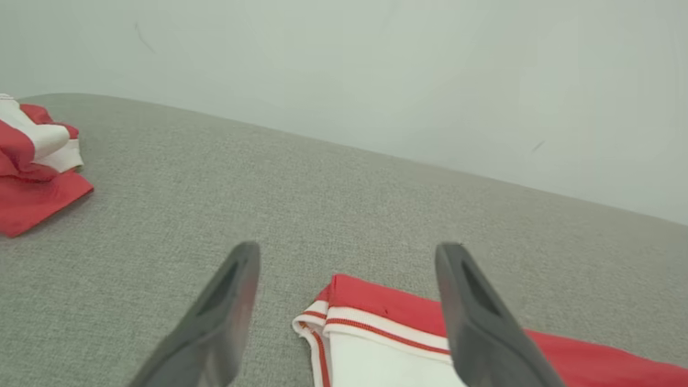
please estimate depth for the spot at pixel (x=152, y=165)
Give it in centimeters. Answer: 34.2 centimeters.
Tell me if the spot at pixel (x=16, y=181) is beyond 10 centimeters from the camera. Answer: Yes
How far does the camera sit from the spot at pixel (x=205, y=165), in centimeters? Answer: Maybe 35.7 centimeters.
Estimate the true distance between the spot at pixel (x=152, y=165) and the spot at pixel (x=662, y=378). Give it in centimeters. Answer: 35.8 centimeters
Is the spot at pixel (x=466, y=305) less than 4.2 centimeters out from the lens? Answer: No
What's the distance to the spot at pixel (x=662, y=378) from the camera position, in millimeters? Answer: 233 millimeters from the camera.
